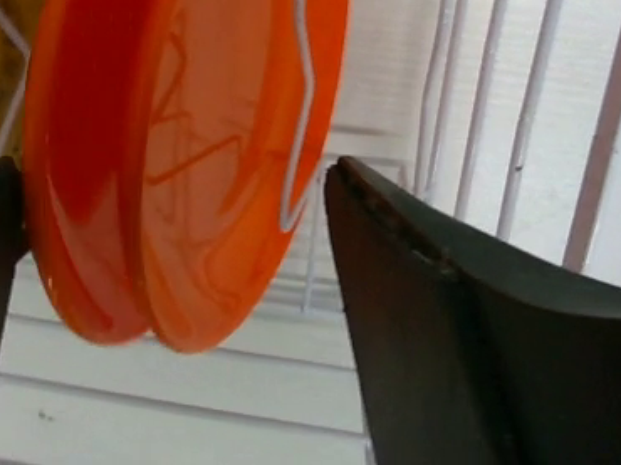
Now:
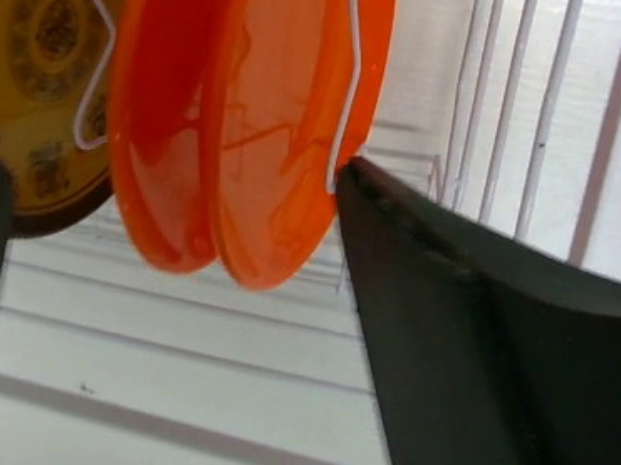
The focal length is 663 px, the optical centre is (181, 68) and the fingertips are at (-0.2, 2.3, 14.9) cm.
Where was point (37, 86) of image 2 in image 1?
out of view
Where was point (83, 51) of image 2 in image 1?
[0, 75]
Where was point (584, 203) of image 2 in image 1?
[580, 203]
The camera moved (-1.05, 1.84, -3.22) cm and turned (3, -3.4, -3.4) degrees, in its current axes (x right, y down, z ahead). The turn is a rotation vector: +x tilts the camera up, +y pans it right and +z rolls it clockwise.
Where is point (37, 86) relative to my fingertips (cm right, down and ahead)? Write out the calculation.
In image 1: out of view, so can't triangulate
Depth ≈ 24.4 cm
Right of the camera = (x − centre x) × depth ÷ focal length = (37 − 181) × 24.4 ÷ 663 = -5.3 cm
Down from the camera = (y − centre y) × depth ÷ focal length = (86 − 68) × 24.4 ÷ 663 = 0.7 cm
From the fingertips = (right, down, depth) − fingertips = (-5.3, 0.7, 24.4) − (-0.2, 2.3, 14.9) = (-5.1, -1.6, 9.5) cm
Would closing now pinch that exact spot? no
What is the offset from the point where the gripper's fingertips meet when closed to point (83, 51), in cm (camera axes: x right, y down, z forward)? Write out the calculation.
In image 1: (0, 75)
Lens distortion: small
With the camera's turn undone = (0, 75) rotated by (-3, 3.4, 3.4) degrees = (40, 100)
Parallax in y = 100 − 51 = 49 px
Pixels from centre = 100 − 68 = 32 px
Depth = (focal length × move down − pixels from centre × move ahead) ÷ parallax = (663 × 1.84 − 32 × (-3.22)) ÷ 49 = (1219.92 − (-103.04)) ÷ 49 = 1322.96 ÷ 49 = 27.0 cm
Right of the camera = (x − centre x) × depth ÷ focal length = (83 − 181) × 27.0 ÷ 663 = -4.0 cm
Down from the camera = (y − centre y) × depth ÷ focal length = (51 − 68) × 27.0 ÷ 663 = -0.7 cm
From the fingertips = (right, down, depth) − fingertips = (-4.0, -0.7, 27.0) − (-0.2, 2.3, 14.9) = (-3.8, -3.0, 12.1) cm
Would closing now pinch that exact spot? no
